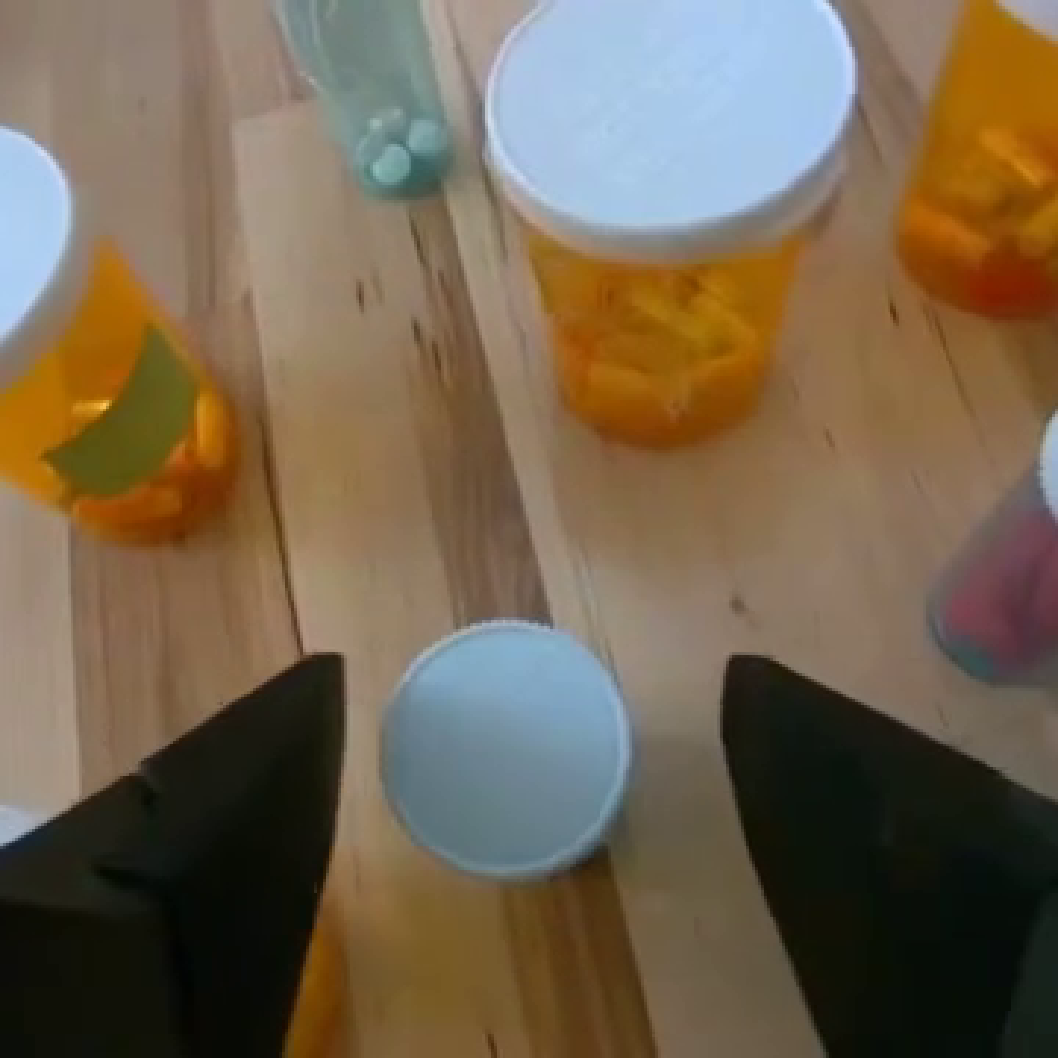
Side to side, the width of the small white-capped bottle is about 1.0 inches.
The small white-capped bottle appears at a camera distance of 3.6 inches.
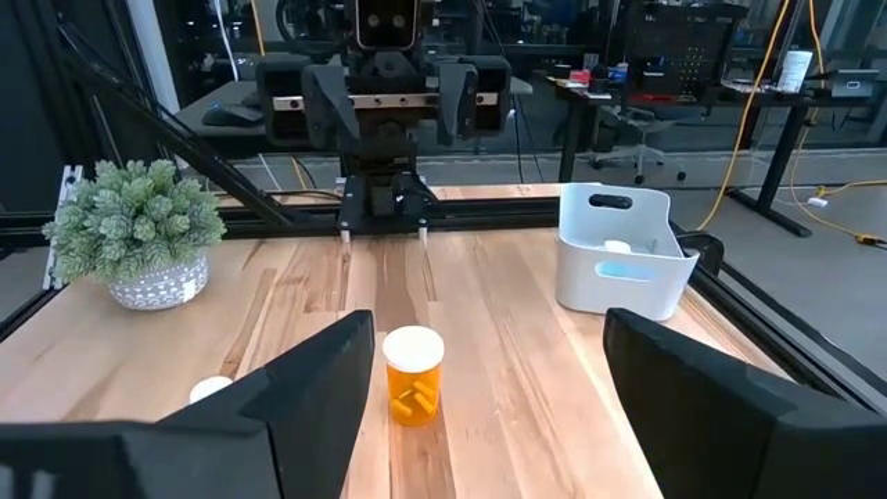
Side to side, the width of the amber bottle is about 1.5 inches.
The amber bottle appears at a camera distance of 12.6 inches.
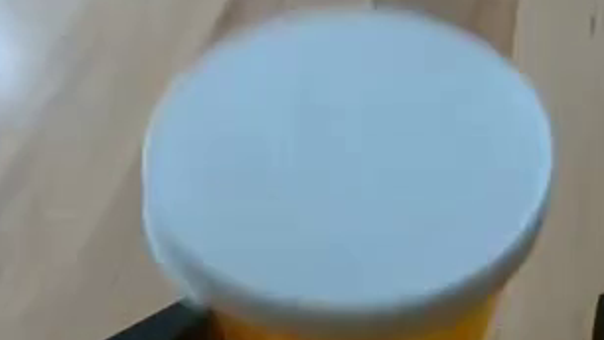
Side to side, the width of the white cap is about 1.7 inches.
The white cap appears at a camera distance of 2.6 inches.
